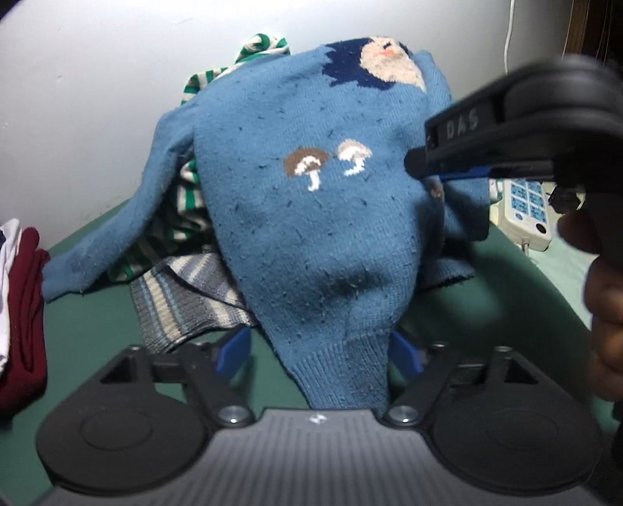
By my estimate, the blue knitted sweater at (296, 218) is 5.3 inches from the camera.
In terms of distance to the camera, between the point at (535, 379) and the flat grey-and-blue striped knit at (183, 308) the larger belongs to the flat grey-and-blue striped knit at (183, 308).
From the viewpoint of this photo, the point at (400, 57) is 7.0 inches away.
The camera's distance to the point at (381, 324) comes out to 5.0 inches.
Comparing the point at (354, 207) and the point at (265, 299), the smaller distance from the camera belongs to the point at (354, 207).
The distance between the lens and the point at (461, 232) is 6.8 inches.
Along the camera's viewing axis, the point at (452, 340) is 6.6 inches out.
